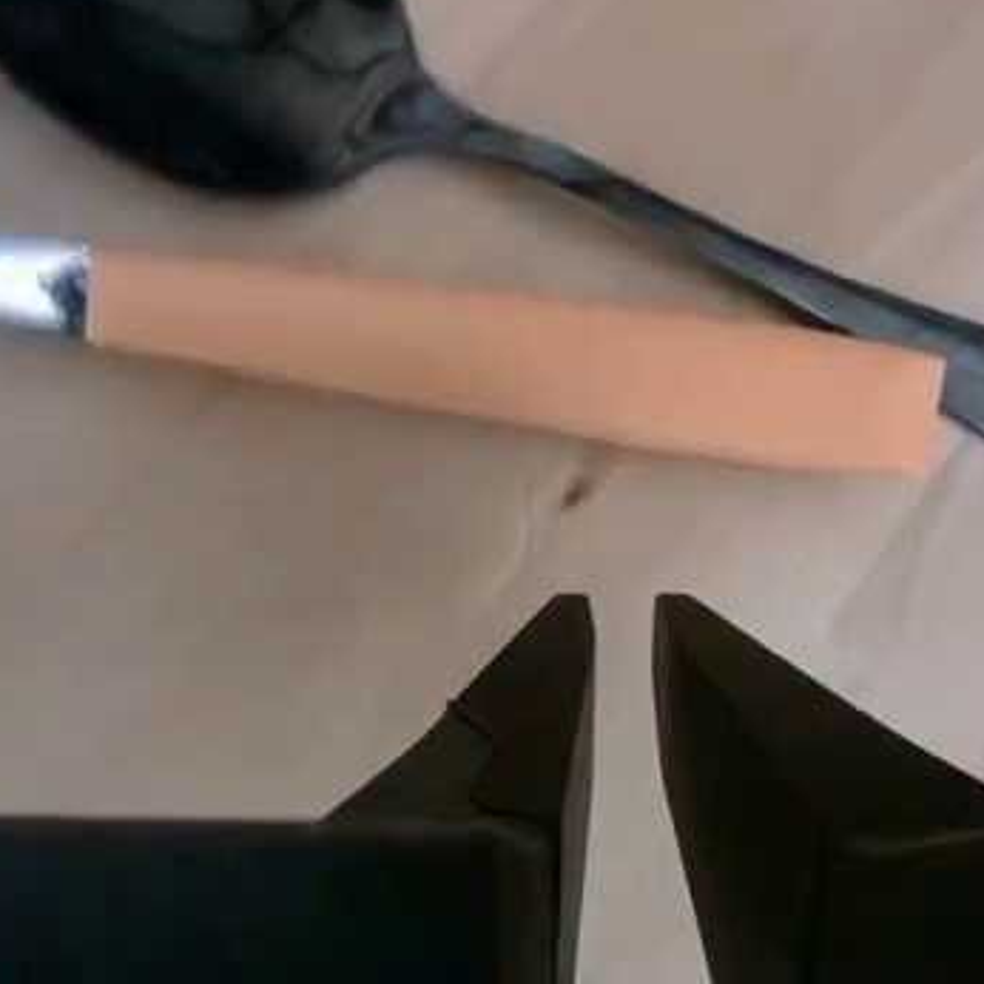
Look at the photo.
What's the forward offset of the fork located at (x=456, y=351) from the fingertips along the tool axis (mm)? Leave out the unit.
9
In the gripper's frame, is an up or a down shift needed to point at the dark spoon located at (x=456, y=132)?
up
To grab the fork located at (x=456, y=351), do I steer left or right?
left
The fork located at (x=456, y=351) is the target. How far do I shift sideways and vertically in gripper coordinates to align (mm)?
18 to the left and 33 up
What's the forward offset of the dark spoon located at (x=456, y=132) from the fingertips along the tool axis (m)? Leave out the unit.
0.022
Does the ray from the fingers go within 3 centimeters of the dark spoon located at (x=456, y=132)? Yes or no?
No.
